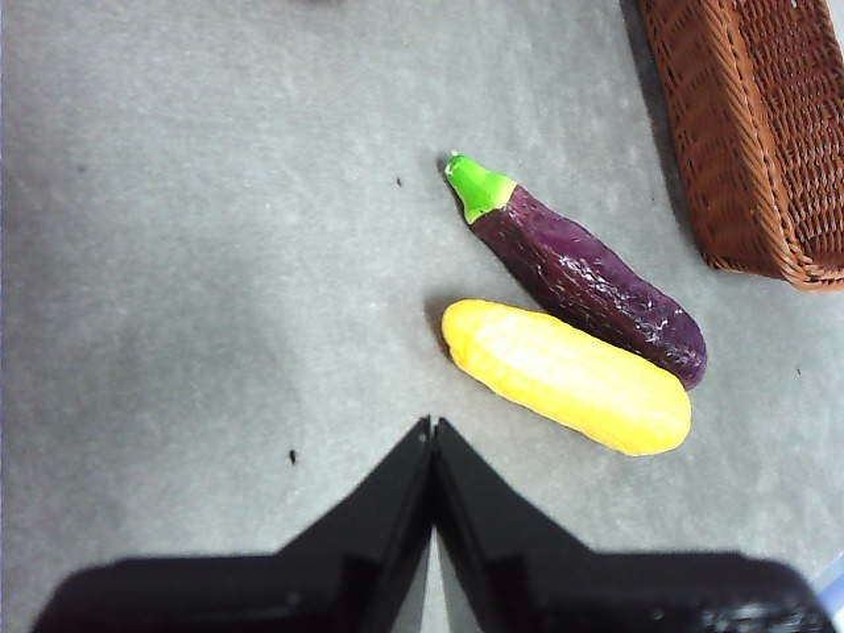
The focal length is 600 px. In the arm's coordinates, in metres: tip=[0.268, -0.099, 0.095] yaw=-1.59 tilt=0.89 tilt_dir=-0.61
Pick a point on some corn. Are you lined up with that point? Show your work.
Corn: pixel (546, 365)
Spot straight below the gripper: (288, 470)
Offset right in the image ≈ 0.092 m
Offset up in the image ≈ 0.042 m
Image right, in the arm's axes = (cos(yaw), sin(yaw)) = (cos(-1.59), sin(-1.59)) = (-0.019, -1.000)
Image up, in the arm's axes = (-sin(yaw), cos(yaw)) = (1.000, -0.019)
Move = offset right × image right + offset up × image up = 0.092 × (-0.019, -1.000) + 0.042 × (1.000, -0.019) = (0.040, -0.093) m
Goal = tip + move = (0.268, -0.099) + (0.040, -0.093) = (0.308, -0.192) m
Distance to move = √(0.040² + (-0.093)²) = 0.101 m
Lined up (within 0.02 m)? 0.101 ≥ 0.02, so no
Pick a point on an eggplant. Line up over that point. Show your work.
Eggplant: pixel (575, 277)
Spot straight below the gripper: (288, 470)
Offset right in the image ≈ 0.116 m
Offset up in the image ≈ 0.087 m
Image right, in the arm's axes = (cos(yaw), sin(yaw)) = (cos(-1.59), sin(-1.59)) = (-0.019, -1.000)
Image up, in the arm's axes = (-sin(yaw), cos(yaw)) = (1.000, -0.019)
Move = offset right × image right + offset up × image up = 0.116 × (-0.019, -1.000) + 0.087 × (1.000, -0.019) = (0.085, -0.118) m
Goal = tip + move = (0.268, -0.099) + (0.085, -0.118) = (0.353, -0.217) m
Distance to move = √(0.085² + (-0.118)²) = 0.145 m
Lined up to begin with (within 0.02 m)? 0.145 ≥ 0.02, so no
